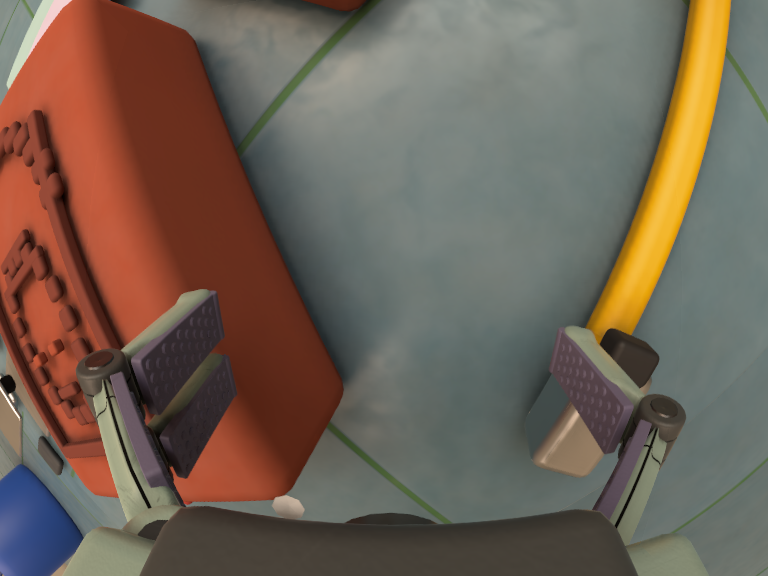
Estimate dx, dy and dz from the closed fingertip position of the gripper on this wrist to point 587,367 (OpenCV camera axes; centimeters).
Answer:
(6.1, 0.3, -2.7)

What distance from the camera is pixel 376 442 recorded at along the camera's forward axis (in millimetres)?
305

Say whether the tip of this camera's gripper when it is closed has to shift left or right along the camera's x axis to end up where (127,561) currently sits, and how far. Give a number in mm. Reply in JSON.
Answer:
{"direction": "left", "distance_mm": 33}

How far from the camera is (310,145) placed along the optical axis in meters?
0.25

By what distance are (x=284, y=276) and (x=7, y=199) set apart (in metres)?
0.22

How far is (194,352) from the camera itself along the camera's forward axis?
0.352 ft

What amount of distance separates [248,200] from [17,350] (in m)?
0.23

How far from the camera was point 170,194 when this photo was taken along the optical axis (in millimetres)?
170

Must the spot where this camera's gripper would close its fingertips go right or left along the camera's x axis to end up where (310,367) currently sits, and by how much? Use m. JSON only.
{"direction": "left", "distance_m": 0.051}

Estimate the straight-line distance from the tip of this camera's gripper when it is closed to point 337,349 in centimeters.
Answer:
16.2

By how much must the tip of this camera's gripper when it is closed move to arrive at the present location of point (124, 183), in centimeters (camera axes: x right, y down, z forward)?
(-12.5, -7.1, 1.5)

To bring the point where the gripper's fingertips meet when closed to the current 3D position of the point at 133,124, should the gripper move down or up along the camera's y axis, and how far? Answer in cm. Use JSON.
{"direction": "up", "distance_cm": 10.6}

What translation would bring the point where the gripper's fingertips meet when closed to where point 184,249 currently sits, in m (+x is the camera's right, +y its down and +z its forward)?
(-0.101, -0.041, 0.038)

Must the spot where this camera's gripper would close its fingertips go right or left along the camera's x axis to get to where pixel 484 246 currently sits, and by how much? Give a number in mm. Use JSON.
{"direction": "right", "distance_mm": 64}

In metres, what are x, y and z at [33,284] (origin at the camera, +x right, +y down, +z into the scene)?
(-0.231, -0.002, 0.174)

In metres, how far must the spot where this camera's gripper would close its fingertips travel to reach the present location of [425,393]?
0.17

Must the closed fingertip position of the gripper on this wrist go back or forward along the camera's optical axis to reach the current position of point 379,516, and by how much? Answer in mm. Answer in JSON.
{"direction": "back", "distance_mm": 107}

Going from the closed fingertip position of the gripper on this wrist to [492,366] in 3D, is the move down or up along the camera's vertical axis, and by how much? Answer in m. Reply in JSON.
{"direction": "down", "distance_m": 0.036}

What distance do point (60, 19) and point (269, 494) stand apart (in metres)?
0.30

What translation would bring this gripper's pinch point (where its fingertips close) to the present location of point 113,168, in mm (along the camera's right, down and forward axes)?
(-131, -79, 11)
